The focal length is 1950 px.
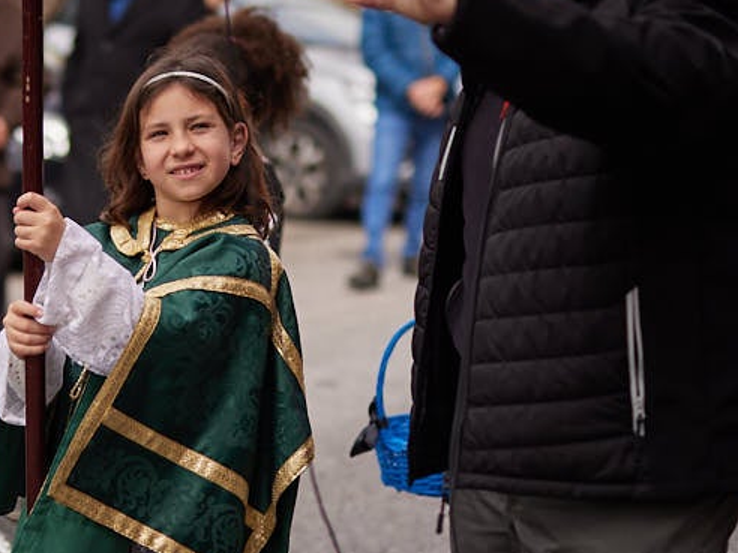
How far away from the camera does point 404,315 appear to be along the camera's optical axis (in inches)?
402

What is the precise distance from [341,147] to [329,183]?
0.30 metres

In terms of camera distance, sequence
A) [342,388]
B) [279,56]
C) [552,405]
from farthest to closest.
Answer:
[342,388] > [279,56] > [552,405]

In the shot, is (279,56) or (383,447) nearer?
(383,447)

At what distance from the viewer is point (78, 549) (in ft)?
10.6

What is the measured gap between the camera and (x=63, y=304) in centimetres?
307

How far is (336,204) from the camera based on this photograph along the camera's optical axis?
44.5ft

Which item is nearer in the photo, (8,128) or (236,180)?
(236,180)

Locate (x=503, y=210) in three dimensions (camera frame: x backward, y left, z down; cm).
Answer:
(-290, -20, -10)

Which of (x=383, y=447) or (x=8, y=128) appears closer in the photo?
(x=383, y=447)

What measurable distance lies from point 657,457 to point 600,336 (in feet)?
0.62

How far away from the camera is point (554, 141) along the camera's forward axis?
9.36 feet

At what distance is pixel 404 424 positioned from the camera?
3577 millimetres

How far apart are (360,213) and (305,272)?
9.50 ft

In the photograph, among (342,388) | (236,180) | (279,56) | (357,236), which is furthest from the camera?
(357,236)

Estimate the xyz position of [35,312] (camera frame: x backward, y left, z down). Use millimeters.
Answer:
(-3060, 528, 57)

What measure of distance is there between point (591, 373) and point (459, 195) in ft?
1.48

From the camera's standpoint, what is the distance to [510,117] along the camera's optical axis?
9.60 ft

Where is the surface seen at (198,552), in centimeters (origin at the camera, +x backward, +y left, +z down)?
(-326, 28, 46)

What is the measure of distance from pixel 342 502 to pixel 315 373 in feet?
6.48

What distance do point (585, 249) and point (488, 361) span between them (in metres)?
0.23

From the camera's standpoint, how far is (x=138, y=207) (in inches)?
139

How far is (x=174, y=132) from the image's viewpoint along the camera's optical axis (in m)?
3.40
